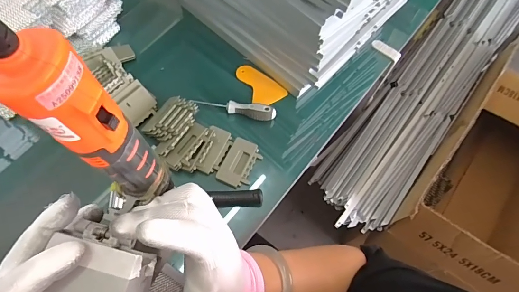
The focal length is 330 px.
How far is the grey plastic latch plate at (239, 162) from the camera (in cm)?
56.1
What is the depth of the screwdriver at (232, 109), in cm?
58.9
